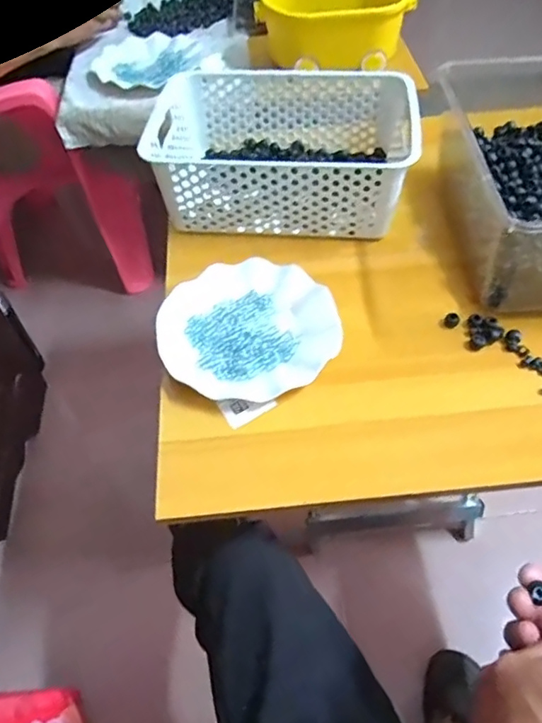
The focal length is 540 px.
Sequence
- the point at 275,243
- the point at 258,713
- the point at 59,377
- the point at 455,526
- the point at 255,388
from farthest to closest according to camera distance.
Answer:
the point at 59,377
the point at 455,526
the point at 275,243
the point at 255,388
the point at 258,713

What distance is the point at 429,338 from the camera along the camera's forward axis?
0.57m

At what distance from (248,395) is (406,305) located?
21.4cm

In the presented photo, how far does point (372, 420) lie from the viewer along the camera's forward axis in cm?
51.2

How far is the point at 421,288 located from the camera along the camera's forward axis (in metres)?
0.61

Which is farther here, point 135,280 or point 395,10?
point 135,280

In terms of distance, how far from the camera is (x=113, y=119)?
87.5 cm

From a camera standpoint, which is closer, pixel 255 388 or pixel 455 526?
pixel 255 388

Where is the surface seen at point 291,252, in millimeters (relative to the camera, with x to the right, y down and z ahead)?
(24, -132, 658)

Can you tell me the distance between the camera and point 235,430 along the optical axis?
516 mm

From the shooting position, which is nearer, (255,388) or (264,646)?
(264,646)

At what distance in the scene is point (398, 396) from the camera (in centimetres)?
53.2

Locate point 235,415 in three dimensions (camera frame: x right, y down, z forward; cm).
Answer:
(-3.4, 5.2, 52.5)

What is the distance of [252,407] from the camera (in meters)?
0.53

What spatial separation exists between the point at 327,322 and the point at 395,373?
87mm

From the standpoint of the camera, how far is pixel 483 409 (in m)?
0.51

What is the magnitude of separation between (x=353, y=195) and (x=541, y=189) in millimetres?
230

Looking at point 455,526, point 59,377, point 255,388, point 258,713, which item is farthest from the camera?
point 59,377

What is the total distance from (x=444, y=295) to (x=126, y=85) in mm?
638

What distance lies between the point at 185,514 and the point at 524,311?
0.39 meters

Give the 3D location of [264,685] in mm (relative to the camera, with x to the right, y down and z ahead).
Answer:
(-5, 251, 423)

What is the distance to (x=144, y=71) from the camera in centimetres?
92.3

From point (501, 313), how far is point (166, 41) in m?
0.78
